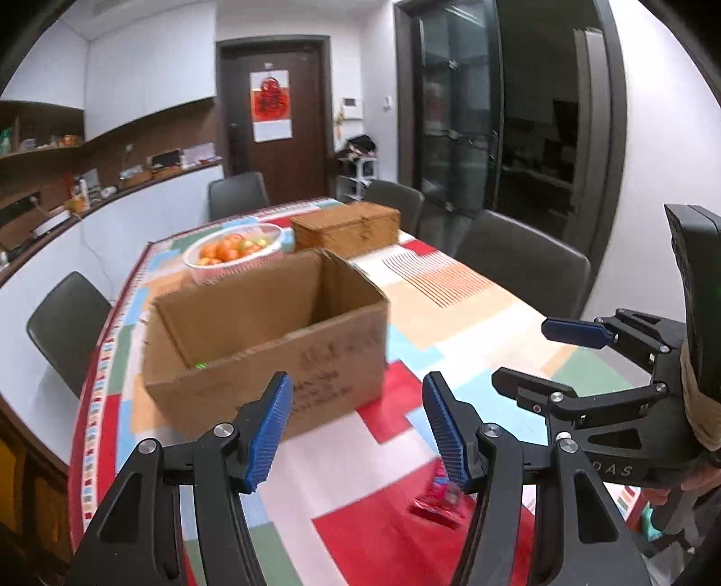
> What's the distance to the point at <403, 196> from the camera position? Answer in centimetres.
The point at <403, 196> sits about 87.7 centimetres away.
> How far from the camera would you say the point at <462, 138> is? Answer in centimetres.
139.2 centimetres.
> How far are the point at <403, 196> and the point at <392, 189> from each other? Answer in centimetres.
Estimated: 8.1 centimetres.
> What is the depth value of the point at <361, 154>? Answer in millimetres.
2037 millimetres from the camera.
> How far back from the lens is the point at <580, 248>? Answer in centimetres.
Close to 104.0 centimetres.
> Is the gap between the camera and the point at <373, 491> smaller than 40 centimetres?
Yes.
